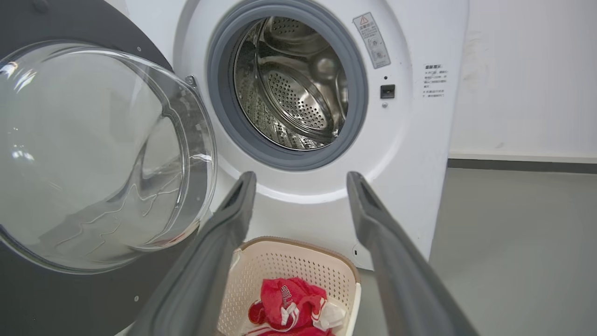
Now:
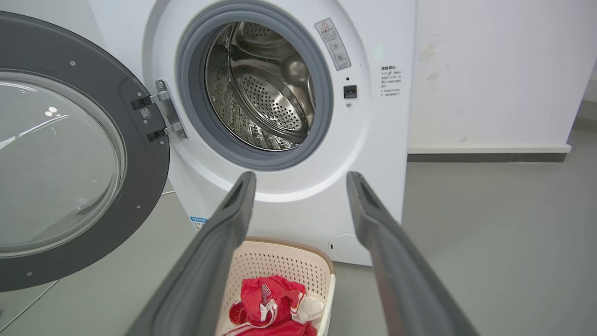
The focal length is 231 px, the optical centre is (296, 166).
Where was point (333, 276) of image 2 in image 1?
[358, 285]
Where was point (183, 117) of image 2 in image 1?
[211, 113]
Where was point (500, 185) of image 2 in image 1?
[538, 196]
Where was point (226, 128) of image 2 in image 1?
[252, 125]
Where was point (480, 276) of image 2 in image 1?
[515, 293]
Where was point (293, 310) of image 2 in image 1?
[314, 316]
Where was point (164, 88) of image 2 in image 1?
[194, 84]
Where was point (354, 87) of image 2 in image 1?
[392, 86]
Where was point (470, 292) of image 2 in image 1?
[504, 310]
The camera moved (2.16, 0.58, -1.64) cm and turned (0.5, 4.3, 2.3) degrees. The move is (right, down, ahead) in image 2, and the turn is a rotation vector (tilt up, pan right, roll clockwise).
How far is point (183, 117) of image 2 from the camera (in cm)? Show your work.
In image 1: (211, 113)
Lens distortion: small
Without the rotation = (211, 113) rotated by (-0.5, -4.3, -2.3) degrees = (189, 117)
Shift in x = 189 - 183 = 6 px, too small to triangulate
Depth by eye ≈ 54.8 cm
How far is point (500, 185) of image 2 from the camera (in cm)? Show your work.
In image 1: (538, 196)
Lens distortion: too large to triangulate
Depth by eye ≈ 81.3 cm
